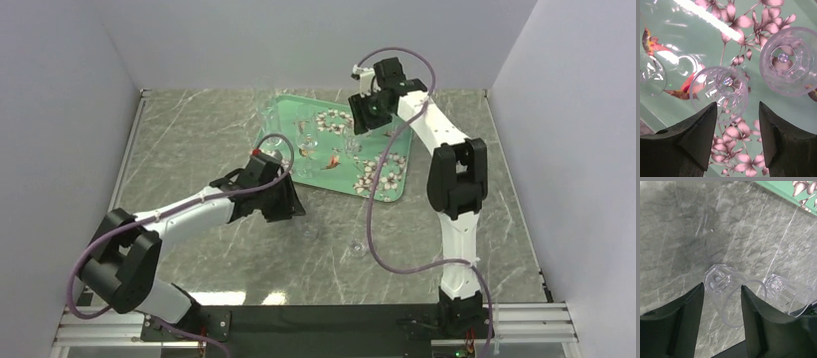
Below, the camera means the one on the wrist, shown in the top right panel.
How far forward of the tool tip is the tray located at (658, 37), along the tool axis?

12 cm in the pointing direction.

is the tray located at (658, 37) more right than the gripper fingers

no

